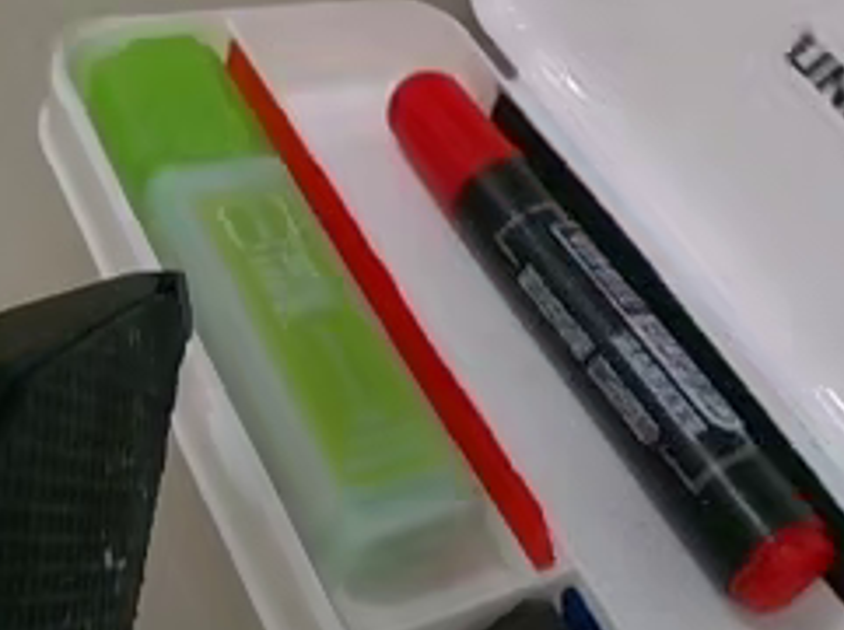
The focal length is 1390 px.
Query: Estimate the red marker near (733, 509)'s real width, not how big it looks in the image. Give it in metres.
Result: approximately 0.019 m
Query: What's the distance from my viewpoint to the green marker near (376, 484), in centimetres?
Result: approximately 19.6 cm
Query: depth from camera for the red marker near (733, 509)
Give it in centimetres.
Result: approximately 21.1 cm
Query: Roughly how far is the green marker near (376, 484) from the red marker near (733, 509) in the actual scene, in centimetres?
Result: approximately 5.5 cm
